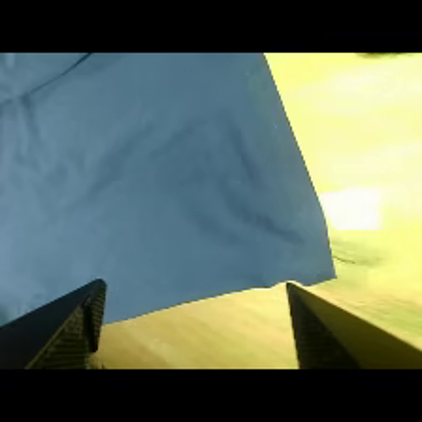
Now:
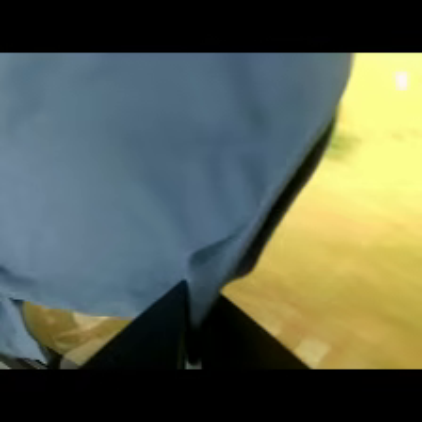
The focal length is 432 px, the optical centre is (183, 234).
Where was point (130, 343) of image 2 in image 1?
on the gripper
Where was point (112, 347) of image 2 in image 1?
on the gripper
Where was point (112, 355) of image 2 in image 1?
on the gripper
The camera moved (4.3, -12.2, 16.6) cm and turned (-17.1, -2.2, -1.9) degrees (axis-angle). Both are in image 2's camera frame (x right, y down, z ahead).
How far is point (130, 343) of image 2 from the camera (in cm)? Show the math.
Match in image 1: it moves with the camera, so can't triangulate
Estimated depth ≈ 12.9 cm
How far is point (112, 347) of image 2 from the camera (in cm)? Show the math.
Match in image 1: it moves with the camera, so can't triangulate
Estimated depth ≈ 12.8 cm
